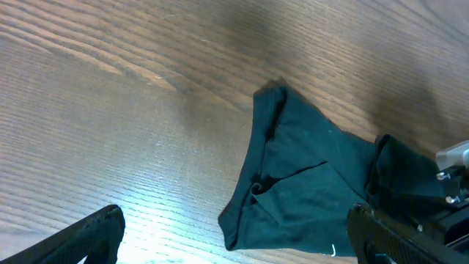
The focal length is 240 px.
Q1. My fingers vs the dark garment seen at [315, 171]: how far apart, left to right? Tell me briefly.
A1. 10.0 centimeters to the right or so.

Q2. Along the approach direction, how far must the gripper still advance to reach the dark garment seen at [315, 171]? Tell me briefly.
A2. 17.8 centimeters in the pointing direction.

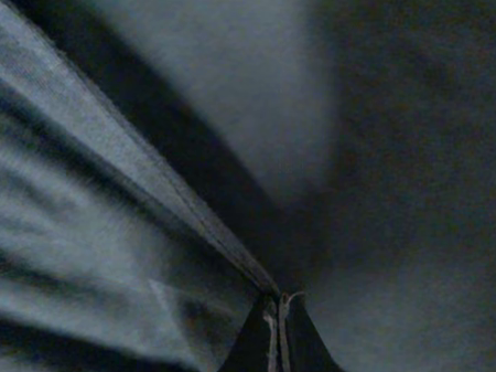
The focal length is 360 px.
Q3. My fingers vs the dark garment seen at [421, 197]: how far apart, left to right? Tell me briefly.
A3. 5.4 centimeters to the right or so.

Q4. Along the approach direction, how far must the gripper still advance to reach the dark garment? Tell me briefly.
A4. 4.8 centimeters in the pointing direction.

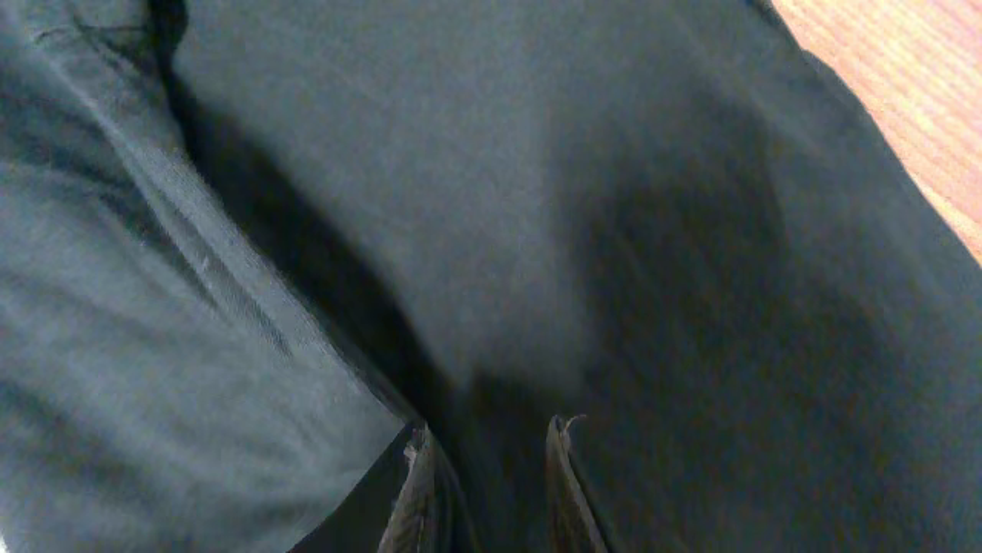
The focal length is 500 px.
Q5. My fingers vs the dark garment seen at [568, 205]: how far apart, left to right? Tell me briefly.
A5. 2.4 centimeters to the right or so.

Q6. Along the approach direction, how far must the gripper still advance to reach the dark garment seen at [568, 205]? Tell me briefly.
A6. 7.0 centimeters in the pointing direction.

